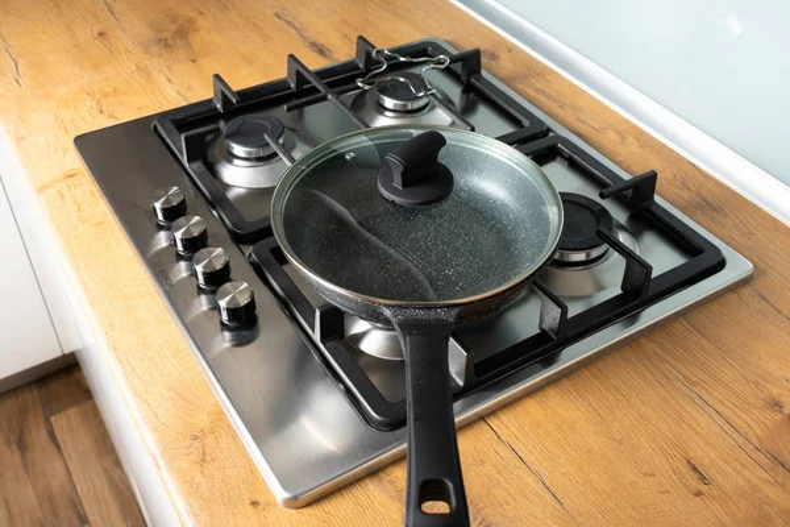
[request] How long would a straight line from the gas stove located at column 344, row 359 to the burner cap located at column 582, row 229 be? I need it in cm.
[reply] roughly 28.1 cm
[request] Need depth of the cast iron grate located at column 312, row 91 from the camera. I need it in cm.
[reply] roughly 148.4 cm
[request] Give the depth of the glass lid located at column 416, row 216 relative to the camera. I need it in cm.
[reply] roughly 115.8 cm
[request] The glass lid located at column 416, row 216 and the pan rim located at column 412, row 303: distance? I need it in cm.
[reply] roughly 13.7 cm
[request] Estimate the distance that separates the cast iron grate located at column 312, row 91 and pixel column 298, row 177. I need it in cm.
[reply] roughly 32.4 cm
